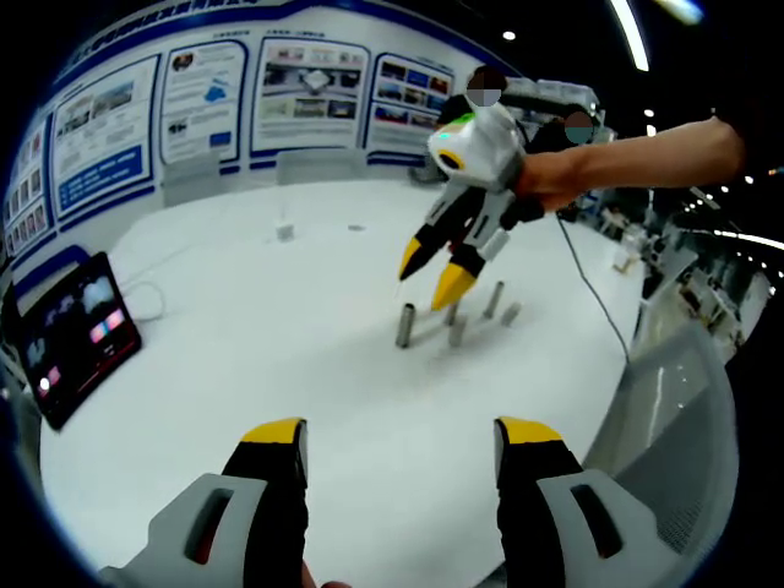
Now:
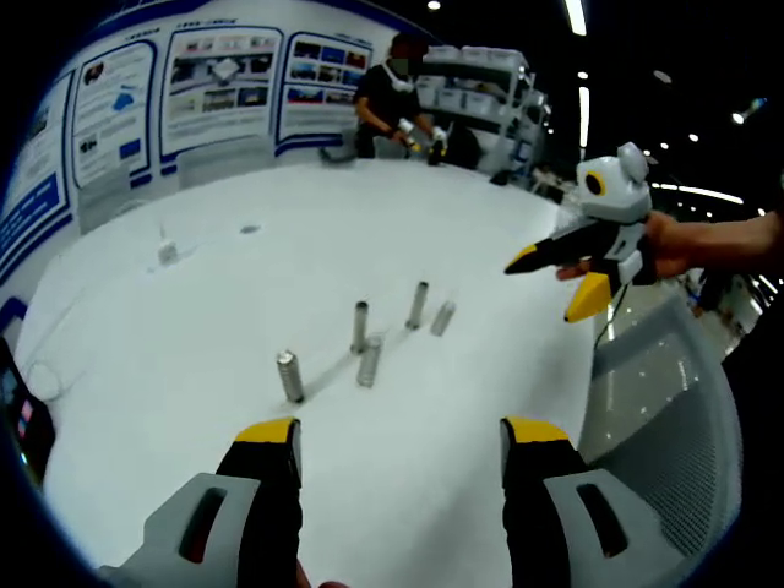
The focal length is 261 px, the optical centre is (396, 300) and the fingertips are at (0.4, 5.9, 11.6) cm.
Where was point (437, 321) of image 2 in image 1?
[505, 317]
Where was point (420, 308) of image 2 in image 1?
[496, 302]
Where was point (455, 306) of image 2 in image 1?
[520, 307]
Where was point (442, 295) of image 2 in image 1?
[513, 296]
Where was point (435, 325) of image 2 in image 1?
[504, 319]
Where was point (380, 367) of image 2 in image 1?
[461, 340]
